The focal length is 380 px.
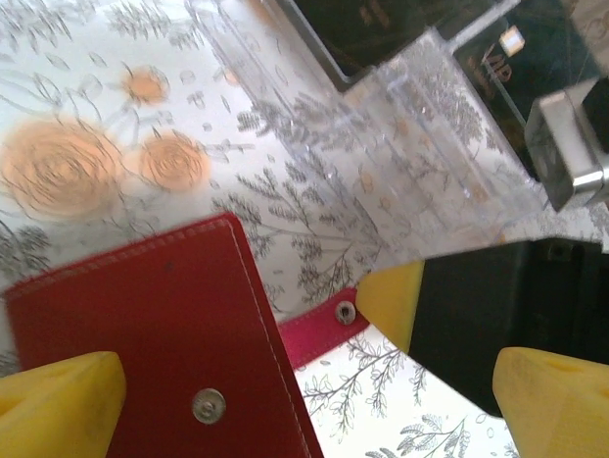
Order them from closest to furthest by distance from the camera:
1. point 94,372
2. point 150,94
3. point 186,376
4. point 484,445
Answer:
point 94,372 < point 186,376 < point 150,94 < point 484,445

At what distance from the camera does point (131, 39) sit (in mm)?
175

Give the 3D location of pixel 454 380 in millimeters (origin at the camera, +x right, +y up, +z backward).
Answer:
(50, -50, -126)

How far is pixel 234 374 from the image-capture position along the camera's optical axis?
0.348 feet

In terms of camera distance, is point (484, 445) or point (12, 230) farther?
point (484, 445)

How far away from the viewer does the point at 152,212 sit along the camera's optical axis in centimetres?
15.7

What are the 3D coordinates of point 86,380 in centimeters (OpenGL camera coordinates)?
(-4.5, -3.1, -7.9)

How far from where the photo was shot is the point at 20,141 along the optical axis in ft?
0.45

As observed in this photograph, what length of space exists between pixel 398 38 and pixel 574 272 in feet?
0.44

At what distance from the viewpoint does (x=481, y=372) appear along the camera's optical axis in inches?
4.84

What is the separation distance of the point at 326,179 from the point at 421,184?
0.289 feet

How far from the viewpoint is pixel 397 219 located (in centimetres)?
24.5

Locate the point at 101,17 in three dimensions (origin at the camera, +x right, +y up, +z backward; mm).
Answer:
(-92, 96, -170)

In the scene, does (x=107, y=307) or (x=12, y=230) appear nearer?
(x=107, y=307)

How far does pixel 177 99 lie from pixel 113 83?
0.03 m

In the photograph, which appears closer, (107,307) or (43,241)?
(107,307)

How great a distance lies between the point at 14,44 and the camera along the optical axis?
146 mm

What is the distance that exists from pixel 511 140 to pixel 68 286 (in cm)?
21.8

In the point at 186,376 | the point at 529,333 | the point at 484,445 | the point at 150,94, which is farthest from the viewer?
the point at 484,445

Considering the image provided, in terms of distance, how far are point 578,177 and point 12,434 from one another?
17.1cm

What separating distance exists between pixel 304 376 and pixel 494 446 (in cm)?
14.6

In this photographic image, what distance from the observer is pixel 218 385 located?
10.5cm

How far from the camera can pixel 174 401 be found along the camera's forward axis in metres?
0.10
